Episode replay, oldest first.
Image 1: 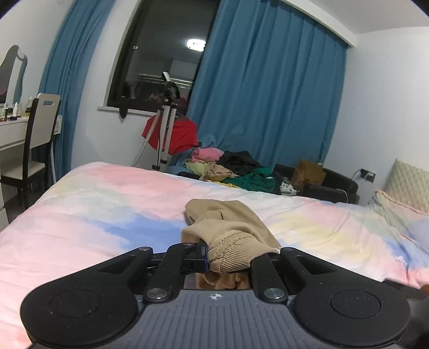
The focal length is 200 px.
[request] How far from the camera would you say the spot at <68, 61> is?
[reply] 3.8 ft
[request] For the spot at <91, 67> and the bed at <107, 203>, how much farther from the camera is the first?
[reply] 2.9 ft
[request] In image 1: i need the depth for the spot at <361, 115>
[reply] 5.2 ft
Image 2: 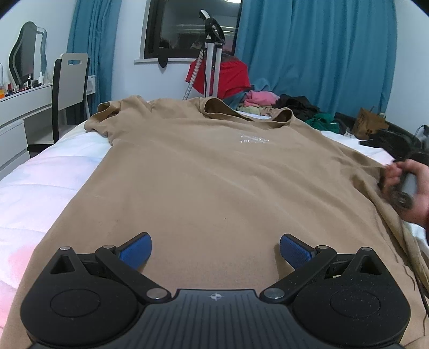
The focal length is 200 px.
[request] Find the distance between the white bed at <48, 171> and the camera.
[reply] 0.7 ft
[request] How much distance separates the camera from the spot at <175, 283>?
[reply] 0.4 ft
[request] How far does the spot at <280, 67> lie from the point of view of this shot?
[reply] 4.3 ft
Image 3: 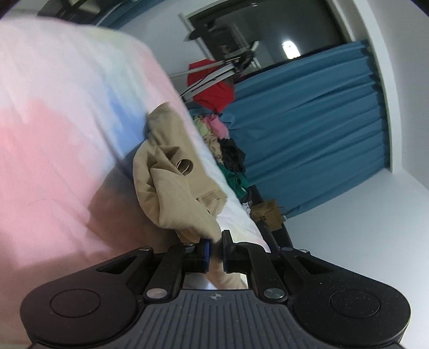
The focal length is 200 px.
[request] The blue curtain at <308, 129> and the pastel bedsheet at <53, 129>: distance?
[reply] 6.5 ft
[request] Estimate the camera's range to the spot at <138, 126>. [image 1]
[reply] 5.4 ft
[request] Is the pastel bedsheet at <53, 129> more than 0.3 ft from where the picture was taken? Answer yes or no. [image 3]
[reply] Yes
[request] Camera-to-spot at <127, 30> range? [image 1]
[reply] 4.3 ft
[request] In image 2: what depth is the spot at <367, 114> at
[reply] 4.1 ft
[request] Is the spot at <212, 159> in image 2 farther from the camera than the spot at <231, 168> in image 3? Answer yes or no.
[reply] No
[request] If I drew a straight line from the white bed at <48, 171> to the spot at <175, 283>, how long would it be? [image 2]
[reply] 0.8 ft
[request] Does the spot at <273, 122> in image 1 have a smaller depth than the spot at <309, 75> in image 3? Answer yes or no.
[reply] No
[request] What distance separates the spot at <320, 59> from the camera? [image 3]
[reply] 4.5 ft
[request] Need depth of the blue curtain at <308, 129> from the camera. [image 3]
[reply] 5.7 ft
